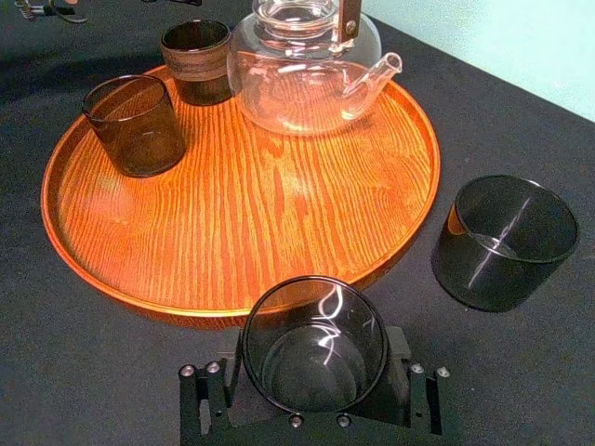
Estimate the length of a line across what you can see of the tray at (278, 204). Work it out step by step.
Actual size ≈ 30.1 cm
Edges: (42, 185), (429, 211)
Size in the image = √((429 − 42)² + (211 − 185)²) = 388 px
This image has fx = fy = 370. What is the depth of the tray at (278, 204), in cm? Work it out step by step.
Distance = focal length × actual size ÷ size in the image = 370 × 30.1 ÷ 388 = 28.7 cm
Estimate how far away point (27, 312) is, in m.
0.240
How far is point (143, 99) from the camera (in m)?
0.324
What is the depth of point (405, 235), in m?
0.242
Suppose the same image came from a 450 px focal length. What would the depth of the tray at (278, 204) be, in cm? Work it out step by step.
Distance = focal length × actual size ÷ size in the image = 450 × 30.1 ÷ 388 = 34.9 cm
